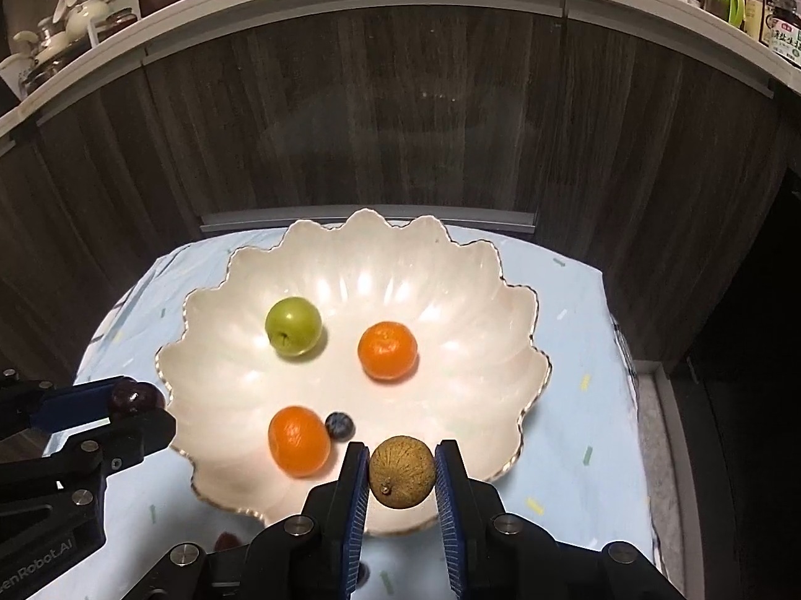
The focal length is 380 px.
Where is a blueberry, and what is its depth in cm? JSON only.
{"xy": [339, 425], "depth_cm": 26.8}
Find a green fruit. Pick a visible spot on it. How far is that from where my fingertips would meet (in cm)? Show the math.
Where the fingertips would meet: at (403, 459), depth ≈ 12.9 cm
Green fruit: at (294, 326), depth ≈ 29.5 cm
Forward = object depth − fingertip depth = 29.5 − 12.9 = 16.6 cm
Right of the fingertips ≈ -8.5 cm
Down from the fingertips ≈ -5.9 cm
Total distance = √(forward² + right² + down²) = √(16.6² + (-8.5)² + (-5.9)²) = 19.6 cm
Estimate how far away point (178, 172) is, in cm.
52.2
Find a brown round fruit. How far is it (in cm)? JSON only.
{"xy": [401, 472], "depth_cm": 10.7}
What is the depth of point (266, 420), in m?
0.288
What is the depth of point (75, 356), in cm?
67.2
